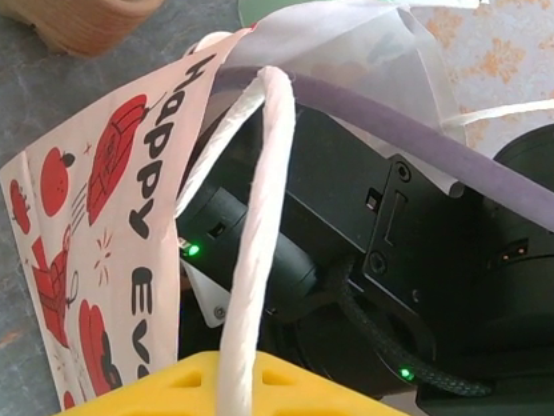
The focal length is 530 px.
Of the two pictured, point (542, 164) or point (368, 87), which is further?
point (368, 87)

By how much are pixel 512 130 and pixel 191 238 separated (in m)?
0.629

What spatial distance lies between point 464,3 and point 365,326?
402mm

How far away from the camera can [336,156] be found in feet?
0.537

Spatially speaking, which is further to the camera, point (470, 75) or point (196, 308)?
point (470, 75)

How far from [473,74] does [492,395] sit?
0.650 metres

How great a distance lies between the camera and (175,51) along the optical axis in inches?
19.22

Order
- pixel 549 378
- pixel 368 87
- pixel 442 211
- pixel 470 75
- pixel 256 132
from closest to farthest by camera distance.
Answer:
pixel 549 378 < pixel 256 132 < pixel 442 211 < pixel 368 87 < pixel 470 75

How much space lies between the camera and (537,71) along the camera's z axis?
0.665 m

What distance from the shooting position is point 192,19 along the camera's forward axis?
0.513 meters

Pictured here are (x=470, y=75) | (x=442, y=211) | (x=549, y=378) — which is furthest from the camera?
(x=470, y=75)

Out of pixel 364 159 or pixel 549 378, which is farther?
pixel 364 159

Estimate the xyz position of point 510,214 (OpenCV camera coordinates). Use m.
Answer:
(0.066, 0.001, 0.156)

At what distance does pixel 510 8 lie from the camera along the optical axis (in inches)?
26.56

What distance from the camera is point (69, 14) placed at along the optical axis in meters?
0.319

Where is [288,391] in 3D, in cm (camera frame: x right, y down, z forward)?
(0.1, 2.6, 7.7)

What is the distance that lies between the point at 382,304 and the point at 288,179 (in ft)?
0.156

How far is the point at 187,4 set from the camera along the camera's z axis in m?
0.512

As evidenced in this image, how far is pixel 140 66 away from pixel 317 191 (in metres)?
0.352

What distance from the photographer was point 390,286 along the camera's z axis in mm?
155

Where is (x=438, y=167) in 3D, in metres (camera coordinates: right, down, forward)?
(0.040, -0.010, 0.134)

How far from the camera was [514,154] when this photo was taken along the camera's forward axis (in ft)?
0.547

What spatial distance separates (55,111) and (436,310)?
0.329 m
